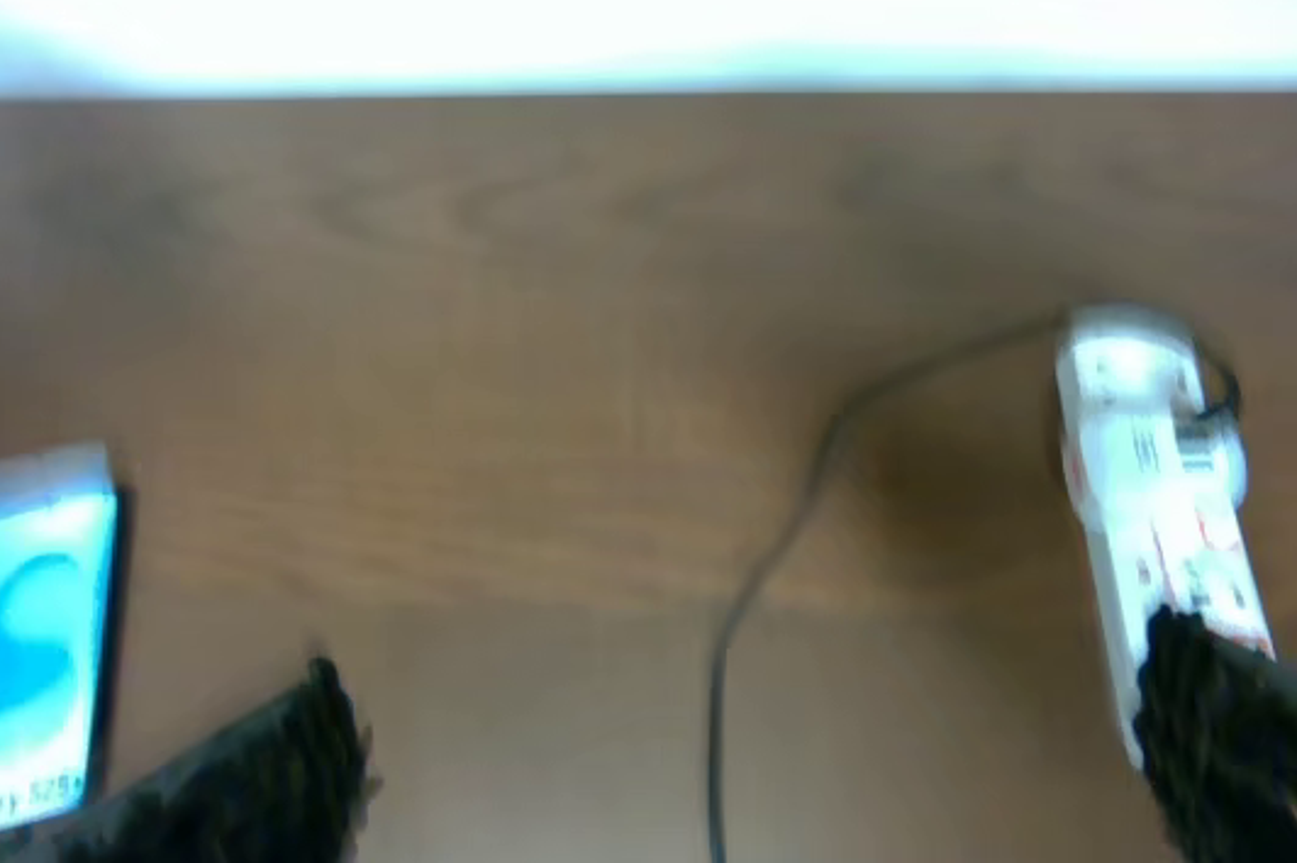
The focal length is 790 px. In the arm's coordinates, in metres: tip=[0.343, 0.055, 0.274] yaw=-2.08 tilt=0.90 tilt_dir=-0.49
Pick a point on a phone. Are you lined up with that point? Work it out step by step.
Phone: at (30, 666)
Where the gripper would land if lowered vertically: (733, 789)
Error right in the image: about -0.335 m
Error up in the image: about 0.050 m
Image right, in the arm's axes = (cos(yaw), sin(yaw)) = (cos(-2.08), sin(-2.08)) = (-0.487, -0.873)
Image up, in the arm's axes = (-sin(yaw), cos(yaw)) = (0.873, -0.487)
Move = error right * image right + error up * image up = -0.335 * (-0.487, -0.873) + 0.050 * (0.873, -0.487) = (0.207, 0.268) m
New position = tip + move = (0.343, 0.055) + (0.207, 0.268) = (0.550, 0.323) m
Length of the move = sqrt(0.207^2 + 0.268^2) = 0.339 m
Lined up (within 0.02 m)? 0.339 >= 0.02, so no
